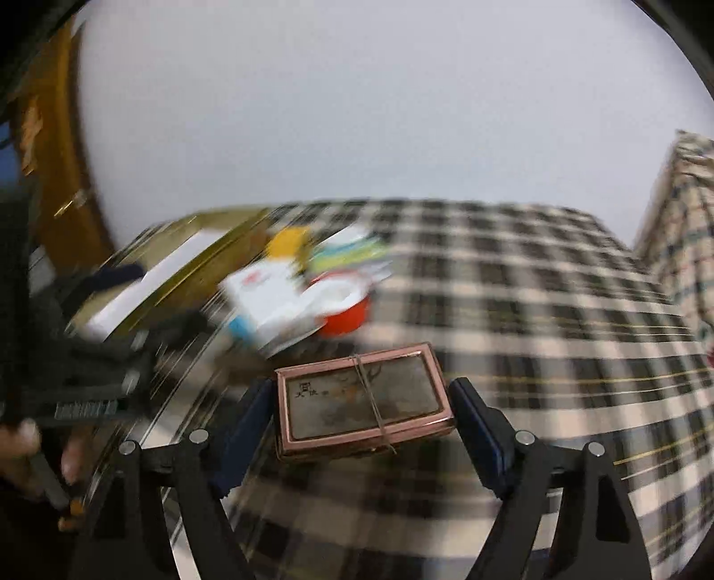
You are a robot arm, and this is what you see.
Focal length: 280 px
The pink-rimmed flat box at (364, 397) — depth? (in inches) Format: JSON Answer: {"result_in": 4}
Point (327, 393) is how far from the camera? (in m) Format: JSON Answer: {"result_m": 0.10}
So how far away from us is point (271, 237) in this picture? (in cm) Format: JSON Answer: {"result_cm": 35}
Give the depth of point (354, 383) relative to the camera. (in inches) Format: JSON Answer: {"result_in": 4}
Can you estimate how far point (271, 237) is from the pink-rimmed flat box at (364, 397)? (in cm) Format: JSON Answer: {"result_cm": 31}
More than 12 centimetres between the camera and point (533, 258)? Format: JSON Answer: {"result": true}
